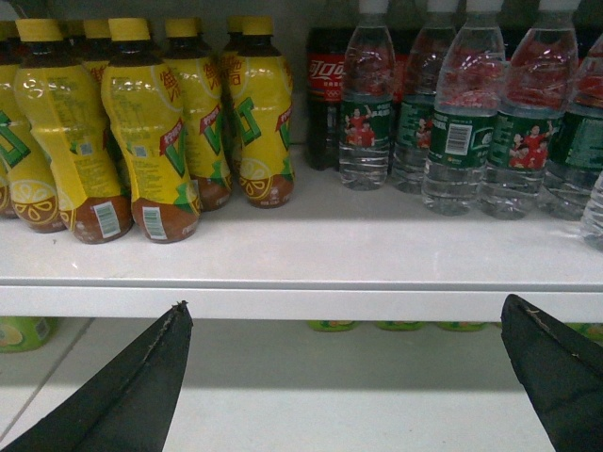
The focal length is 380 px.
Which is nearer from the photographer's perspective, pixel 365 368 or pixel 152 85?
pixel 152 85

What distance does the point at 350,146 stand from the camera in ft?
1.56

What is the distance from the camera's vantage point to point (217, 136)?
41.9 centimetres

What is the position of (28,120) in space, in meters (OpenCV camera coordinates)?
(-0.243, -0.100, 0.327)

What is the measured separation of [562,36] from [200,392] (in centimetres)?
58.9

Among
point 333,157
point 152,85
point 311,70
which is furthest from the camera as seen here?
point 333,157

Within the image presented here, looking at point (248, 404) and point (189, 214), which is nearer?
point (189, 214)

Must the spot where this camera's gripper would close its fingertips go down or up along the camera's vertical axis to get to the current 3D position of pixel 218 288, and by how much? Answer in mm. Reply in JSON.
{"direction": "down", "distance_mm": 26}

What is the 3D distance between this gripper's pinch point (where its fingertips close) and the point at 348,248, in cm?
28.5

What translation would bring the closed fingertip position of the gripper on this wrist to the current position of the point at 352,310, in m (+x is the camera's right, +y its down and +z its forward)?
(0.030, 0.045, 0.237)

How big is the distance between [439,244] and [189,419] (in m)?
0.39

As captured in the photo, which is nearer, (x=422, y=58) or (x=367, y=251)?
(x=367, y=251)

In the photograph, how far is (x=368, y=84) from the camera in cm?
43.8

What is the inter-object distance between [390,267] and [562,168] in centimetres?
23.1

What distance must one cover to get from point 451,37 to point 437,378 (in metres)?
0.45

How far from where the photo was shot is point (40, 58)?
0.31 meters

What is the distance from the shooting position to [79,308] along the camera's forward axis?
34.1 cm

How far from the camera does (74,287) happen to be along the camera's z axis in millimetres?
336

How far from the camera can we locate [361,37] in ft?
1.39

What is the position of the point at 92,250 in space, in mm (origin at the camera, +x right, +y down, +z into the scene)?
(-217, 17, 379)

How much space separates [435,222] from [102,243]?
0.36 m

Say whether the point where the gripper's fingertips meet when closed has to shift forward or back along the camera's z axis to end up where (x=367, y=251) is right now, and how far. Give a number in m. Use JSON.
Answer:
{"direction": "forward", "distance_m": 0.278}

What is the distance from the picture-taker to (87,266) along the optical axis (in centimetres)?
35.8

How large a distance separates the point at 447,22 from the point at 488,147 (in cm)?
14.2

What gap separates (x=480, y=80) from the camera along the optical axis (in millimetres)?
368

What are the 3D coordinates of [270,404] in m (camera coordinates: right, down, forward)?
(-0.052, 0.232, 0.512)

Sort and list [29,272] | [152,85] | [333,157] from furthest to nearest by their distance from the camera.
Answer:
[333,157]
[29,272]
[152,85]
